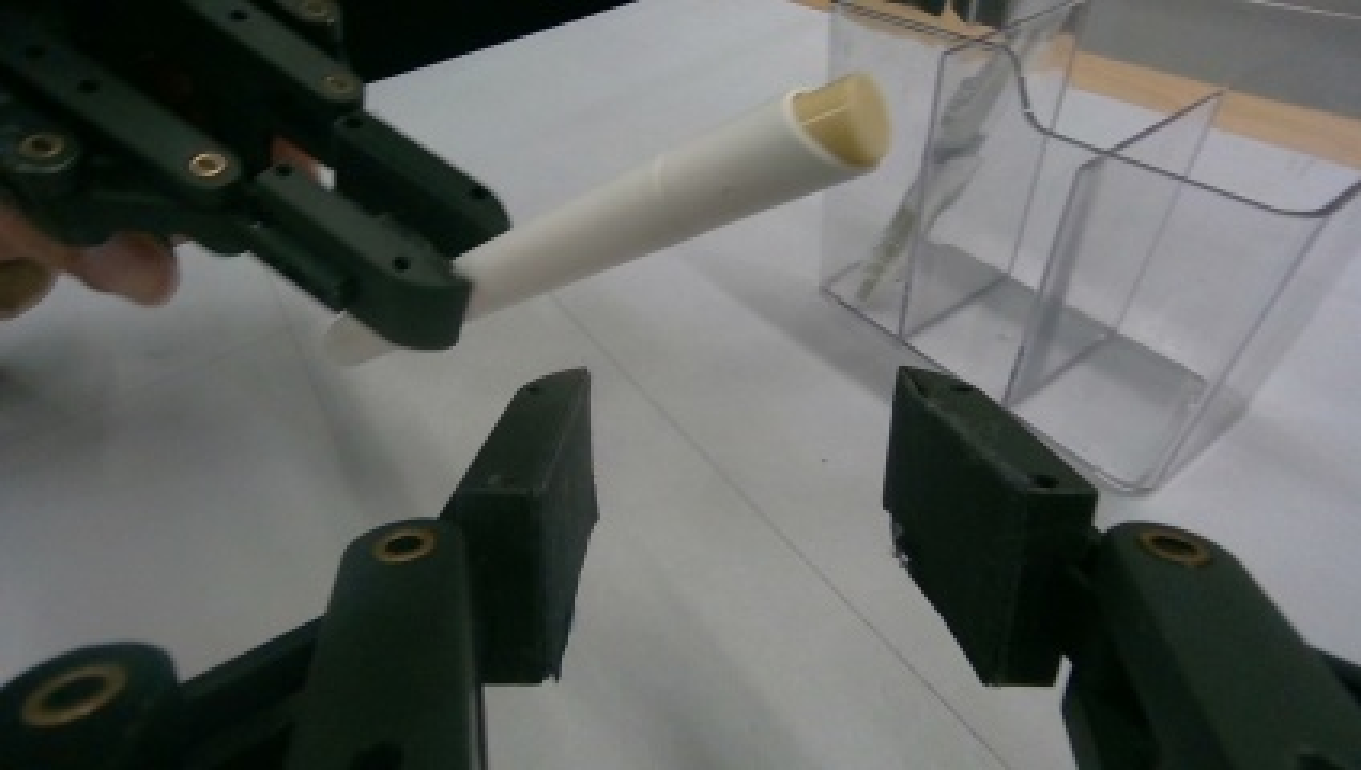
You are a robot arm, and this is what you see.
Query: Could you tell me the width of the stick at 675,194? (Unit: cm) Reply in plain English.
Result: About 1.2 cm, judging by the image.
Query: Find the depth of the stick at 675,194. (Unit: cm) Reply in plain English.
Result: Approximately 10.4 cm.
